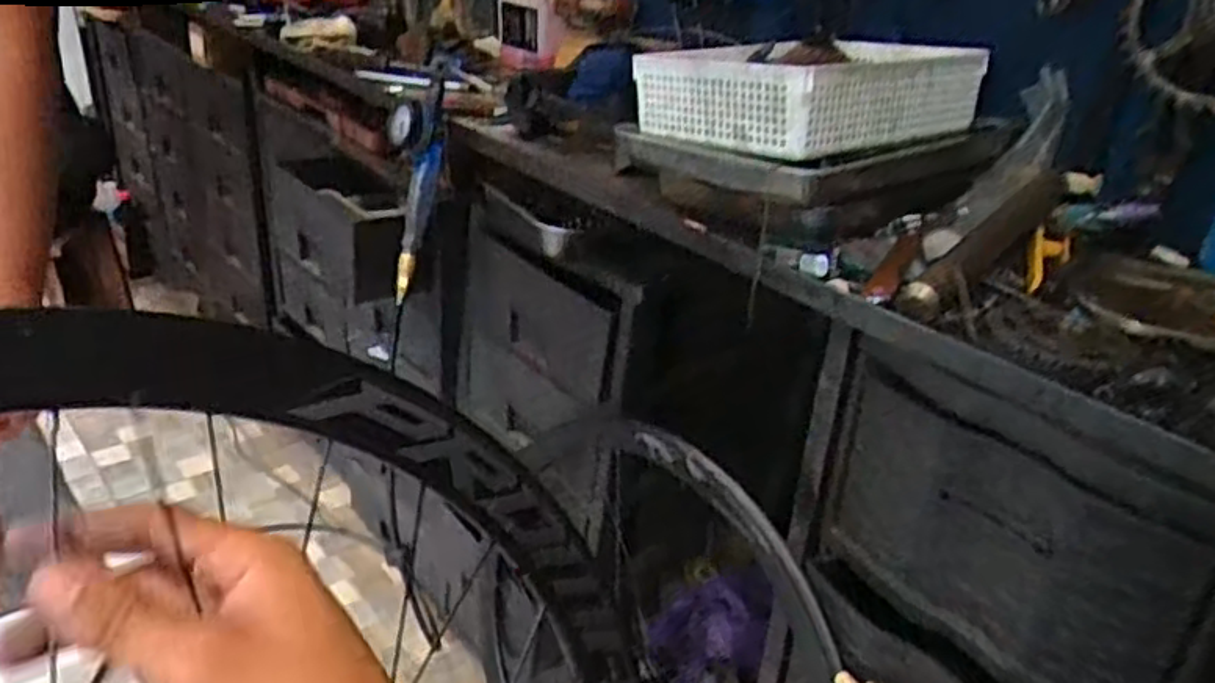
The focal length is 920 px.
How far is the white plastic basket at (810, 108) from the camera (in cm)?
101.1
